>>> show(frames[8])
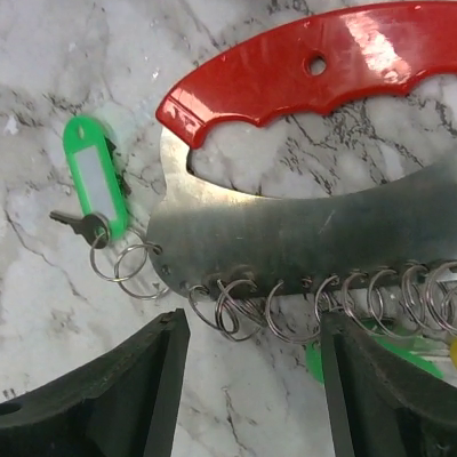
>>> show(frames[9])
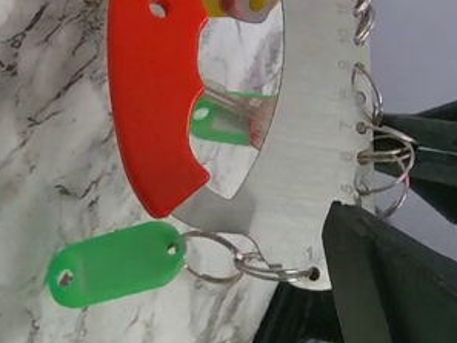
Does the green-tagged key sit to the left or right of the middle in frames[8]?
left
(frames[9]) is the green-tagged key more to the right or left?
left
